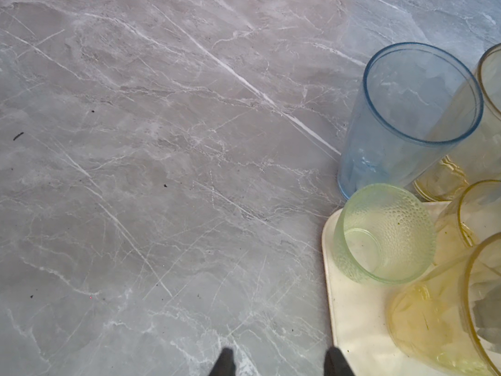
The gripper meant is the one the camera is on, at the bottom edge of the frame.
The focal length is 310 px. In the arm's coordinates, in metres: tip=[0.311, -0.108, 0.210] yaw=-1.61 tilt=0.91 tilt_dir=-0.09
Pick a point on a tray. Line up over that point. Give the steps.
Tray: pixel (348, 330)
Where the gripper would land: (263, 355)
Offset right in the image ≈ 0.076 m
Offset up in the image ≈ 0.019 m
Image right, in the arm's axes = (cos(yaw), sin(yaw)) = (cos(-1.61), sin(-1.61)) = (-0.039, -0.999)
Image up, in the arm's axes = (-sin(yaw), cos(yaw)) = (0.999, -0.039)
Move = offset right × image right + offset up × image up = 0.076 × (-0.039, -0.999) + 0.019 × (0.999, -0.039) = (0.016, -0.077) m
Goal = tip + move = (0.311, -0.108) + (0.016, -0.077) = (0.327, -0.185) m
Distance to move = √(0.016² + (-0.077)²) = 0.079 m
Lined up to begin with (within 0.02 m)? 0.079 ≥ 0.02, so no
